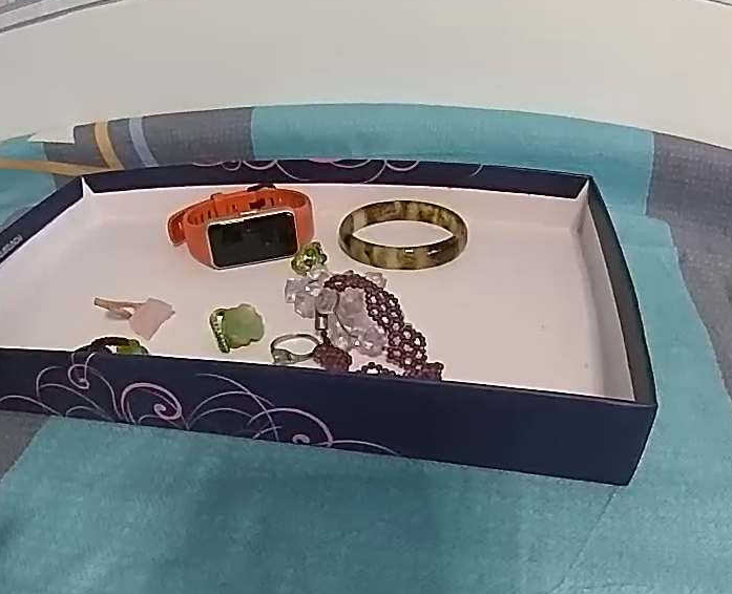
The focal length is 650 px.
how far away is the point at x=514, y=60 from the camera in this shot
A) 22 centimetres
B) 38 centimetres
B) 38 centimetres
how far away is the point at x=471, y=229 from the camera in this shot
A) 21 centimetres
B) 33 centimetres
B) 33 centimetres
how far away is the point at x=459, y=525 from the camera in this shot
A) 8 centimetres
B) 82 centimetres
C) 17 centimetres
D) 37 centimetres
C) 17 centimetres
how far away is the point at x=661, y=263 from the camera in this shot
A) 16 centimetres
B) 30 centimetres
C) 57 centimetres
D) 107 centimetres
B) 30 centimetres
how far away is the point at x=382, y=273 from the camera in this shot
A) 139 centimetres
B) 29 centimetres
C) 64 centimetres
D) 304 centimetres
B) 29 centimetres
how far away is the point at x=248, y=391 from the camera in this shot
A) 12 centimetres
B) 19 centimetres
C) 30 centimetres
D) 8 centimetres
B) 19 centimetres
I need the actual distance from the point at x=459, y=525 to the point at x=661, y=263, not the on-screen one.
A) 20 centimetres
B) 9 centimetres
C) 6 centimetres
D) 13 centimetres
A) 20 centimetres
